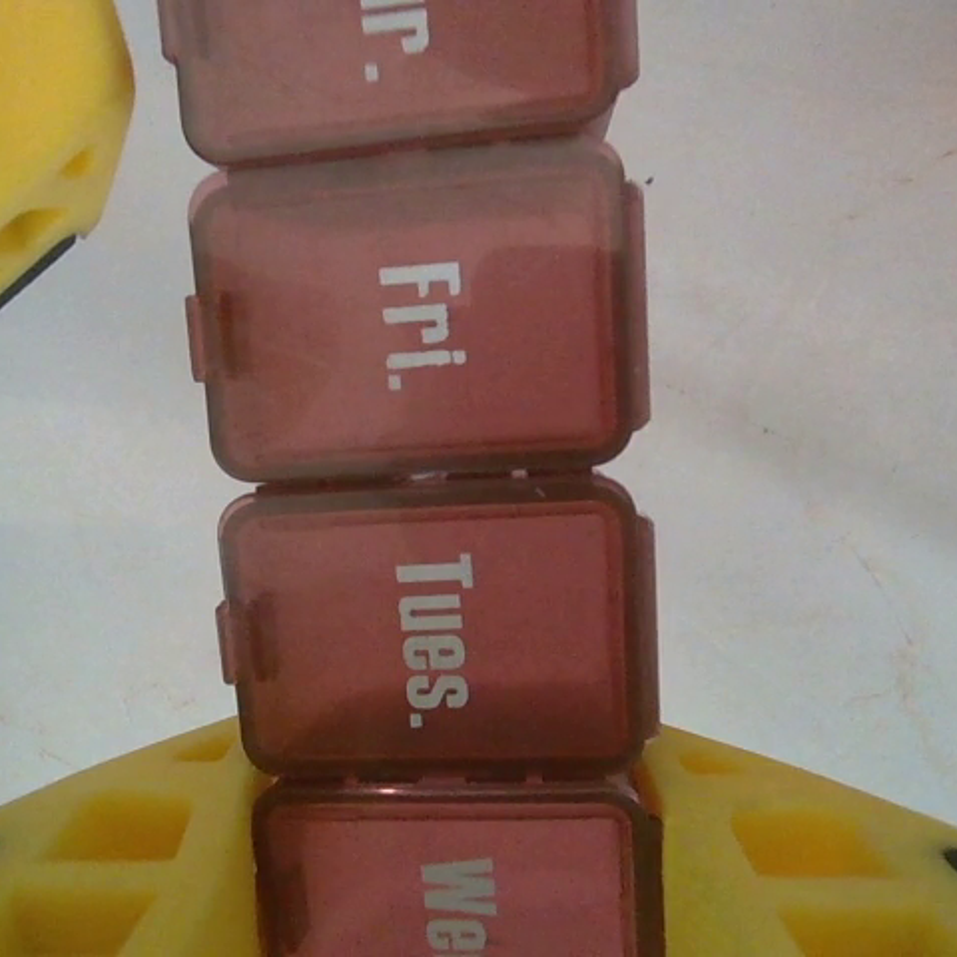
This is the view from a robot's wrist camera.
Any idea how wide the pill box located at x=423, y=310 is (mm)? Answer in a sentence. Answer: A gripper closing on the pill box located at x=423, y=310 needs an opening of about 27 mm.
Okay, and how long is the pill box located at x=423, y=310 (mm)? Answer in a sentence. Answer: Tip to tip, the pill box located at x=423, y=310 measures about 40 mm.
